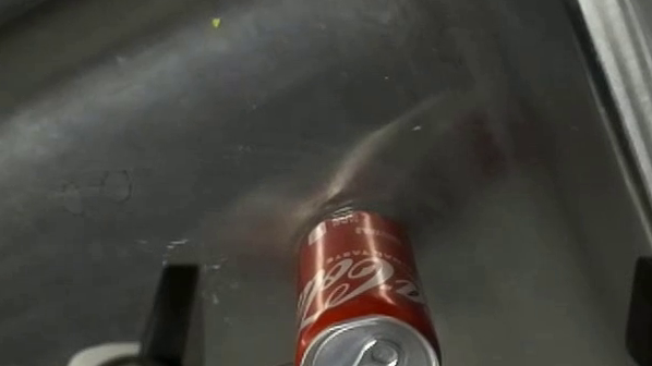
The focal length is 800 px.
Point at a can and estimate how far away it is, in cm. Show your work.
Position in the image: (362, 287)
Endpoints: (297, 322), (432, 322)
Size in pixels = 432 - 297 = 135 px
True size ≈ 5.4 cm
Depth = focal length * true size / size in pixels = 800 * 5.4 / 135 = 32.0 cm
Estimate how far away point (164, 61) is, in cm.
36.9
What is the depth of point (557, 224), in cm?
38.7
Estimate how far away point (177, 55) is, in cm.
36.8
